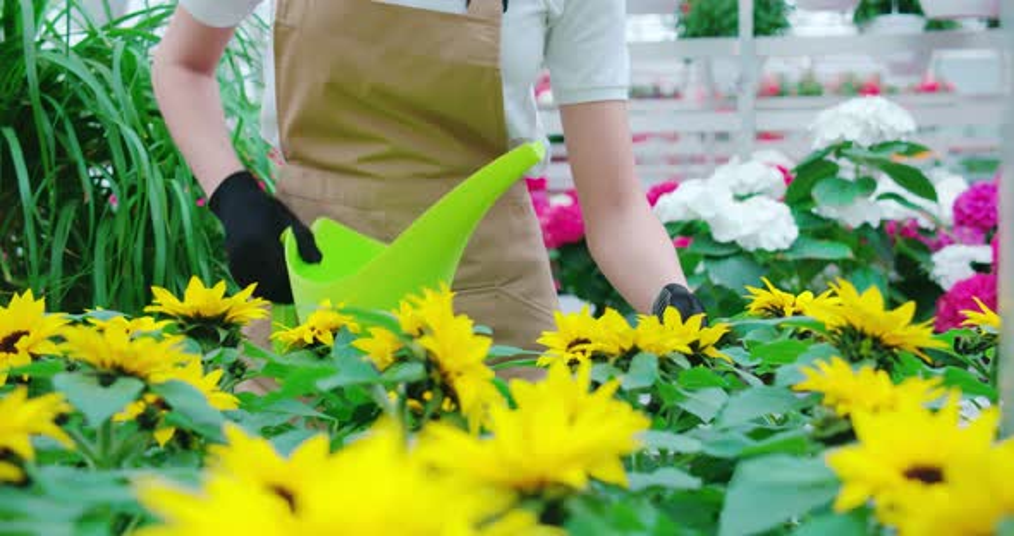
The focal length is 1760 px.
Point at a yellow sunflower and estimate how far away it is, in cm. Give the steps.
Pixel: (543, 437)
Edge pixels: (423, 457), (648, 420)
Apparent size = sqrt((648 - 423)**2 + (457 - 420)**2) = 228 px
Real size ~ 14.1 cm
Distance = focal length * real size / apparent size = 1760 * 14.1 / 228 = 108.8 cm
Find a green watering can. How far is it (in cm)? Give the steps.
Pixel: (404, 256)
Edge pixels: (274, 315), (542, 157)
Apparent size = sqrt((542 - 274)**2 + (315 - 157)**2) = 311 px
Real size ~ 27.6 cm
Distance = focal length * real size / apparent size = 1760 * 27.6 / 311 = 156.2 cm
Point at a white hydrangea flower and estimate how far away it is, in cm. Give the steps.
Pixel: (861, 122)
Edge pixels: (812, 127), (913, 119)
Apparent size = sqrt((913 - 812)**2 + (127 - 119)**2) = 101 px
Real size ~ 18.7 cm
Distance = focal length * real size / apparent size = 1760 * 18.7 / 101 = 325.9 cm
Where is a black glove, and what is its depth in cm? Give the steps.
Pixel: (258, 236)
Edge pixels: (229, 176), (289, 303)
Apparent size = sqrt((289 - 229)**2 + (303 - 176)**2) = 140 px
Real size ~ 14.8 cm
Distance = focal length * real size / apparent size = 1760 * 14.8 / 140 = 186.1 cm
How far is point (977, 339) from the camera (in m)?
1.50
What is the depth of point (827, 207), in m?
3.20
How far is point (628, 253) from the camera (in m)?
1.98
